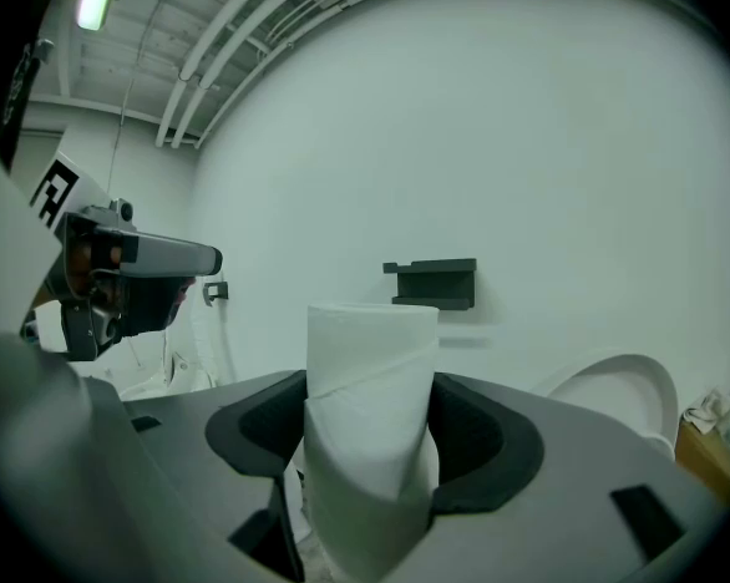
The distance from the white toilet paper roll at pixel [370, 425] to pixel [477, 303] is 38 centimetres.
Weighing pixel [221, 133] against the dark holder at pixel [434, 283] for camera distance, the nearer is the dark holder at pixel [434, 283].
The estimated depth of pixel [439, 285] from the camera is 38 centimetres.
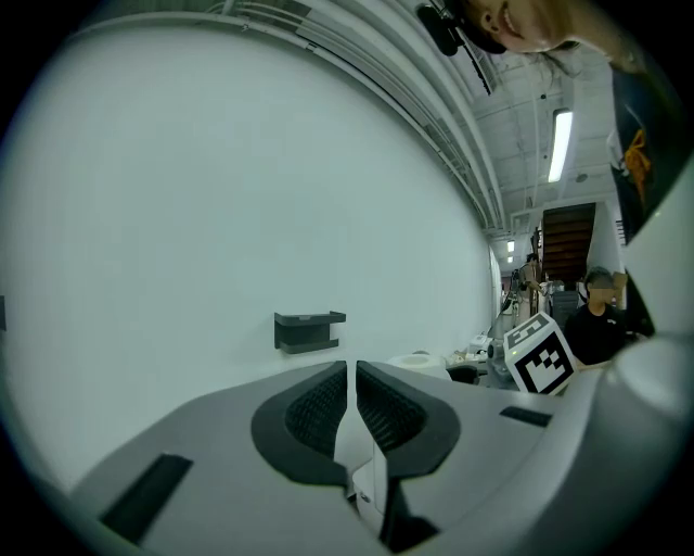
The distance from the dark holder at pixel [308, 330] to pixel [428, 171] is 157 centimetres.
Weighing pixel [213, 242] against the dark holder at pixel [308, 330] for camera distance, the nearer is pixel [213, 242].
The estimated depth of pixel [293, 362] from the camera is 43 centimetres.
